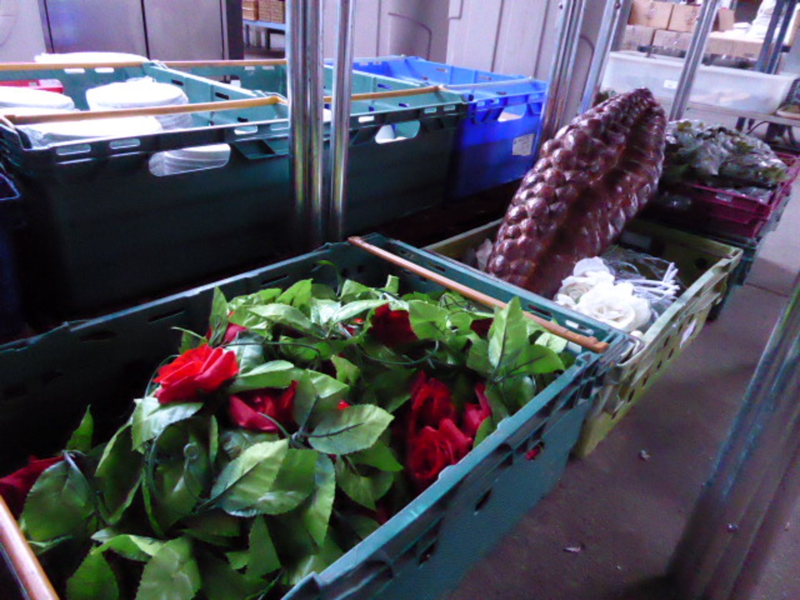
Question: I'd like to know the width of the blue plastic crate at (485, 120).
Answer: 1.3 ft

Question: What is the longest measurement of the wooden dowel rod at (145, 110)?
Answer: 1.4 ft

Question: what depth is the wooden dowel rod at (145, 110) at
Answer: 4.0 ft

